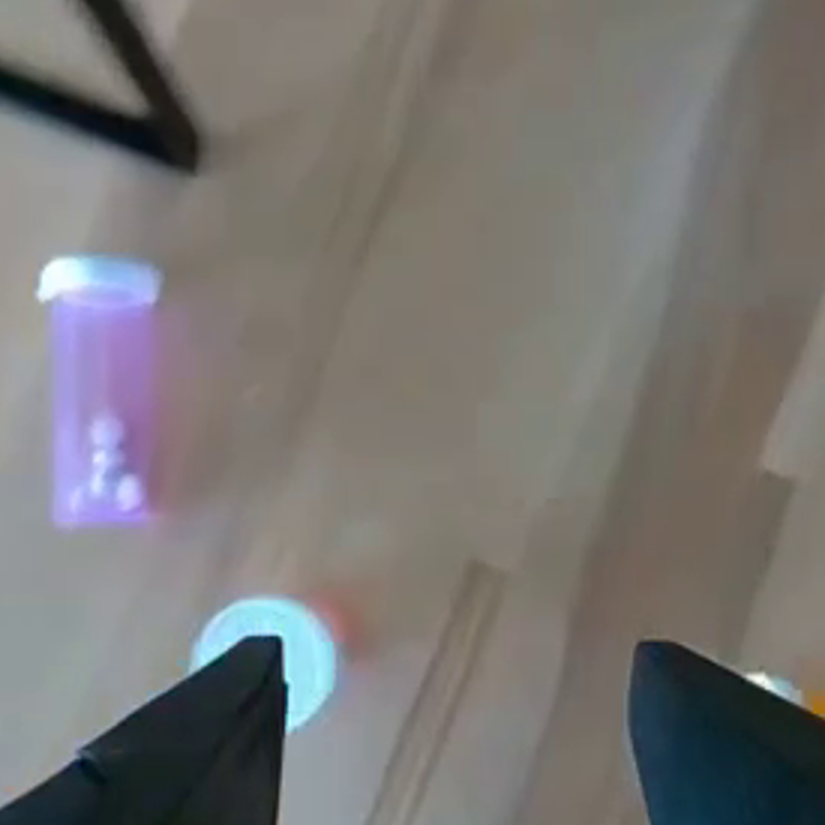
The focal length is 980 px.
Can the hand, opened 0.051 meters, get around the purple bottle seen at [97, 295]? Format: JSON
Answer: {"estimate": true}
The purple bottle seen at [97, 295]: how long? Use m. Format: JSON
Answer: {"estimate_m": 0.070}
What's the camera depth reading for the purple bottle seen at [97, 295]? Use m. Format: JSON
Answer: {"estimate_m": 0.252}
